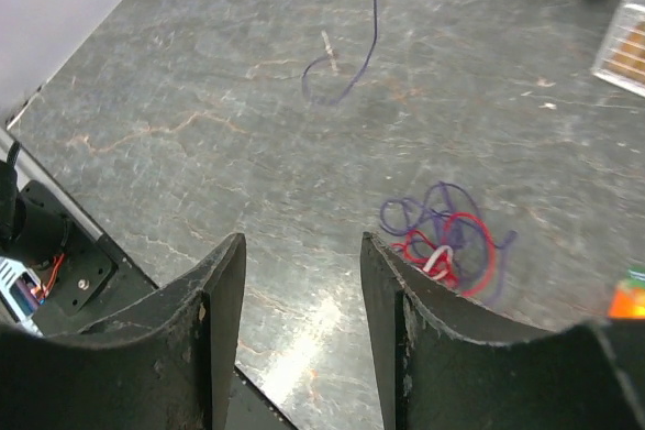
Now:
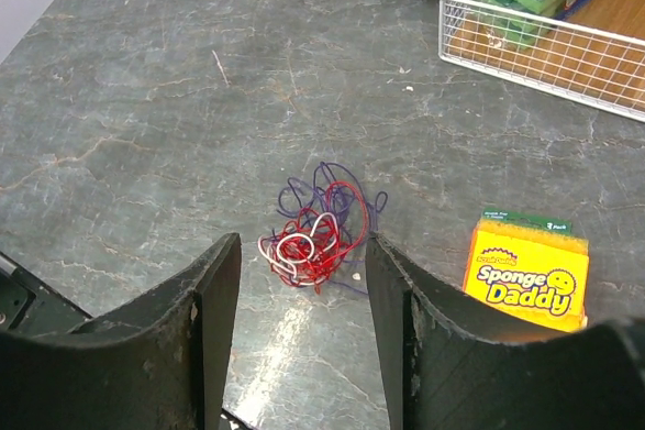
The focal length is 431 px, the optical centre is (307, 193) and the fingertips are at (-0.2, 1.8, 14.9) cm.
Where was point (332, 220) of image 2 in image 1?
[448, 253]
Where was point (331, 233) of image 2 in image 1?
[442, 263]
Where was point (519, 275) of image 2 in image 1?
out of view
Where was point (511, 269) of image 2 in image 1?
out of view
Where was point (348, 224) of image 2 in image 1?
[458, 255]
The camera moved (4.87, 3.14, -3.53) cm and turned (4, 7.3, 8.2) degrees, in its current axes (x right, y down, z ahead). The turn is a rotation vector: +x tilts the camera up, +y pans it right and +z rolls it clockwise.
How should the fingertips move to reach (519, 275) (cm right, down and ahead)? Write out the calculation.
In image 1: out of view, so can't triangulate
Depth ≈ 28.2 cm
Right of the camera = (x - centre x) × depth / focal length = (519 - 307) × 28.2 / 431 = 13.9 cm
Down from the camera = (y - centre y) × depth / focal length = (275 - 193) × 28.2 / 431 = 5.4 cm
From the fingertips = (right, down, depth) - fingertips = (13.9, 5.4, 28.2) - (-0.2, 1.8, 14.9) = (14.1, 3.6, 13.3) cm
Between the fingers? no
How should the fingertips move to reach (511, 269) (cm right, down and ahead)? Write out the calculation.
In image 1: out of view, so can't triangulate
Depth ≈ 28.5 cm
Right of the camera = (x - centre x) × depth / focal length = (511 - 307) × 28.5 / 431 = 13.5 cm
Down from the camera = (y - centre y) × depth / focal length = (269 - 193) × 28.5 / 431 = 5.0 cm
From the fingertips = (right, down, depth) - fingertips = (13.5, 5.0, 28.5) - (-0.2, 1.8, 14.9) = (13.7, 3.2, 13.6) cm
Between the fingers? no
